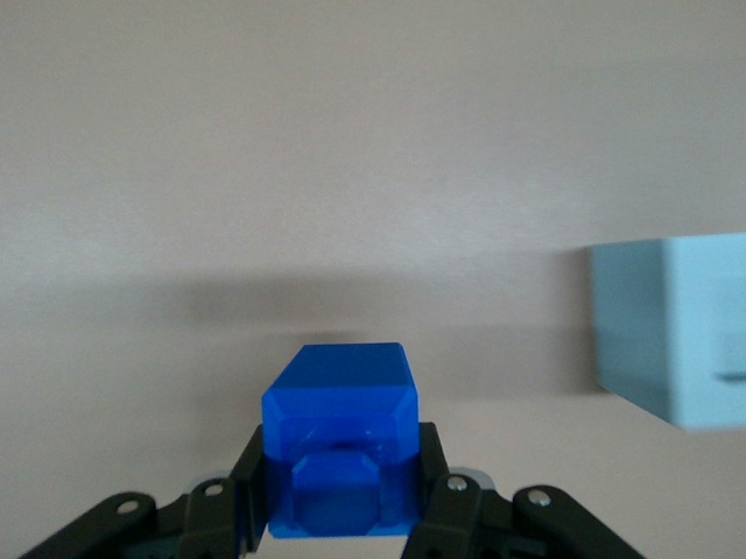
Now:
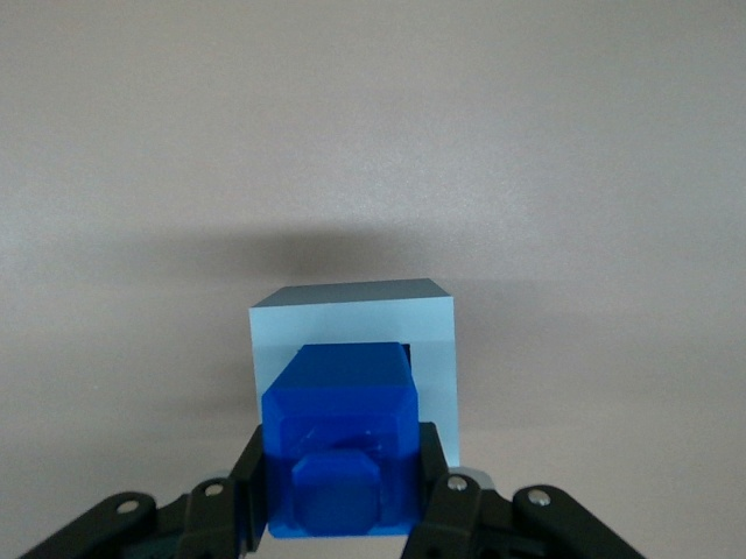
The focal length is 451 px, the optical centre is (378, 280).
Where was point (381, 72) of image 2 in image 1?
[675, 48]
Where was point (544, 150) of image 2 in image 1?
out of view
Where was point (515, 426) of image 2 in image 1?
out of view
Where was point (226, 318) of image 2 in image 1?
[529, 277]
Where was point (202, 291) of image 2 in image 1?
[506, 251]
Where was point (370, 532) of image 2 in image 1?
on the gripper
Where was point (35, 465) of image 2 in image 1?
hidden
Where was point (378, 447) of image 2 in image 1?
moved
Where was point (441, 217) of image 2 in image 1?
[730, 180]
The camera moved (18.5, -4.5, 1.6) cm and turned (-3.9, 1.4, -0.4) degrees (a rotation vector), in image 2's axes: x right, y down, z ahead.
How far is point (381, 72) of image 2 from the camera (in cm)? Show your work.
Same point in image 1: (675, 48)
Lens distortion: small
With the camera's turn undone = (675, 48) rotated by (3.9, -1.4, 0.4) degrees = (672, 14)
Shift in x = 672 - 381 = 291 px
Pixels from centre = 672 - 378 = 294 px
Depth = (focal length × move right - pixels from centre × move ahead) / shift = (451 × 18.5 - 294 × 1.6) / 291 = (8343.5 - 470.4) / 291 = 7873.1 / 291 = 27.1 cm
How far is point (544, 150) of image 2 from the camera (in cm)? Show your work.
Same point in image 1: out of view, so can't triangulate
Estimated depth ≈ 27.3 cm
